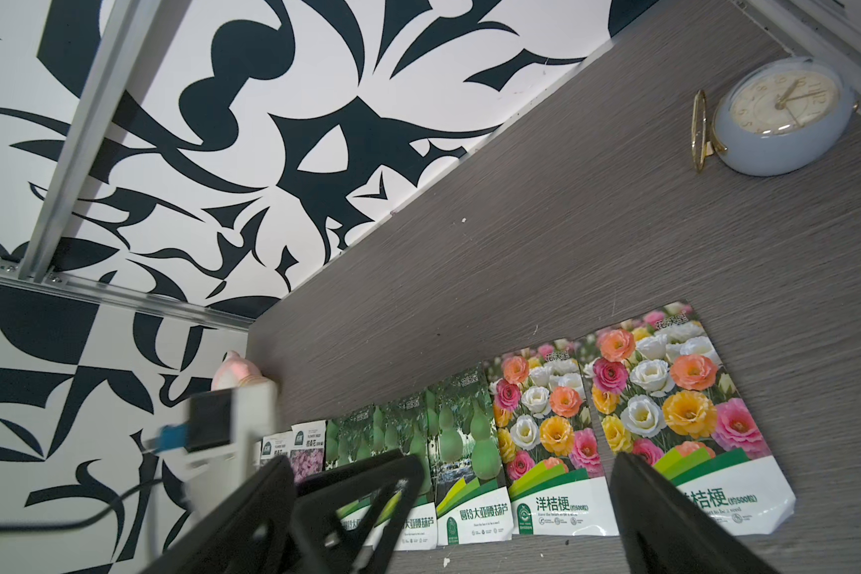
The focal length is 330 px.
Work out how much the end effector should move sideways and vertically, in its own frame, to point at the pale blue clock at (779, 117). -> right by 0.259 m, up by 0.076 m
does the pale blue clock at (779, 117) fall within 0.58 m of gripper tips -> yes
